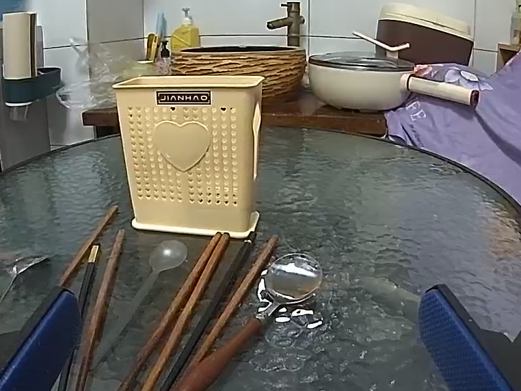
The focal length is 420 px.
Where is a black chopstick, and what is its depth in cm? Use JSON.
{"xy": [238, 263], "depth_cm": 37.8}
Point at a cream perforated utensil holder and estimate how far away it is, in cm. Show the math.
Pixel: (188, 130)
Opposite edges: (124, 156), (257, 156)
Size in the image = 257 - 124 = 133 px
Actual size: about 13.5 cm
Depth = focal length * actual size / size in the image = 420 * 13.5 / 133 = 42.6 cm
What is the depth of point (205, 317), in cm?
30.1
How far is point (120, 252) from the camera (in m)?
0.397
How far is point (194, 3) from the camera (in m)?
1.399
